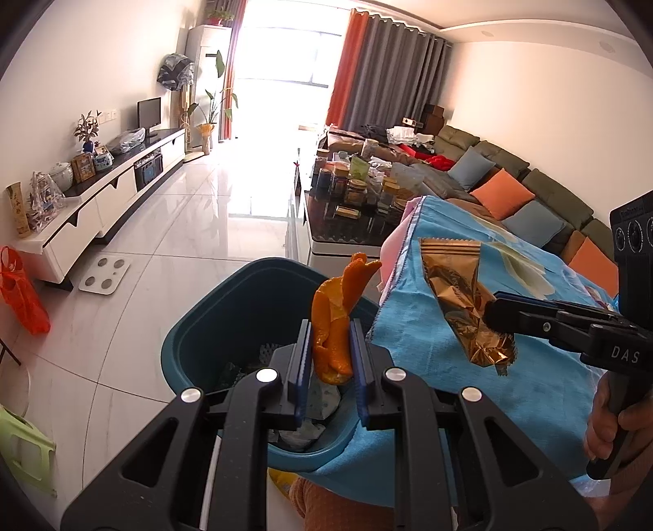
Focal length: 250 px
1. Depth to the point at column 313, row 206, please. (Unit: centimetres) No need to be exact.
approximately 113 centimetres
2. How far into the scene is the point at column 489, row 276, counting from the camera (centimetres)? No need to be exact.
approximately 28 centimetres
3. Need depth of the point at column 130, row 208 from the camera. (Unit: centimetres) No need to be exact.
approximately 141 centimetres
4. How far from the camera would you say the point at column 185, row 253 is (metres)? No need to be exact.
approximately 1.27 metres
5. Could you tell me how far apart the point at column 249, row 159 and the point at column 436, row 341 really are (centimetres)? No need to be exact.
approximately 306 centimetres
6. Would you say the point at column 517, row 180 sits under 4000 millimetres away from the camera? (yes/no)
yes
